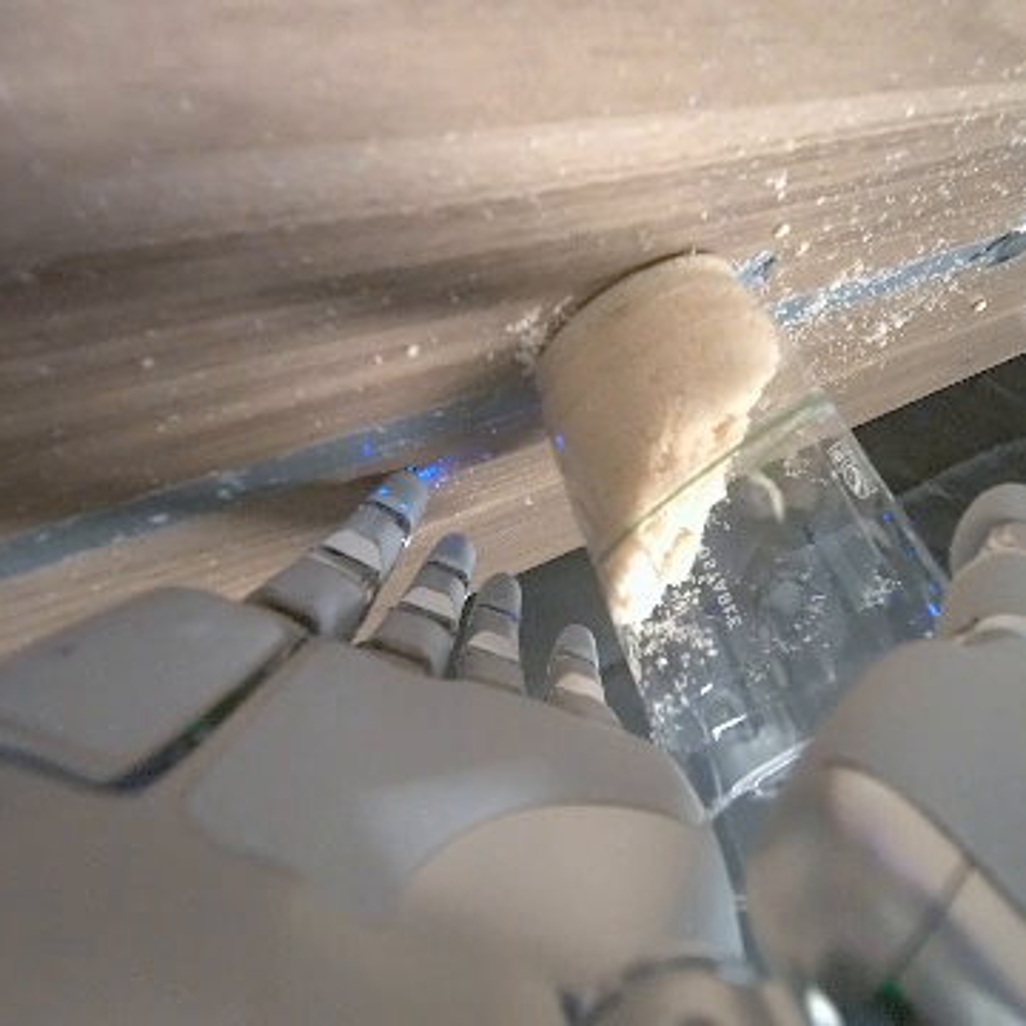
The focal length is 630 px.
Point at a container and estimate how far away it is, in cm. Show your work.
Position in the image: (770, 574)
Opposite edges: (605, 594), (852, 436)
Span in pixels = √((852 − 605)² + (594 − 436)²) = 293 px
Actual span ≈ 7.1 cm
Distance from the camera = focal length × actual span ÷ span in pixels = 630 × 7.1 ÷ 293 = 15.3 cm
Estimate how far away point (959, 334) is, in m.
0.399
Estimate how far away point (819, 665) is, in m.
0.140
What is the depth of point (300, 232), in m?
0.093
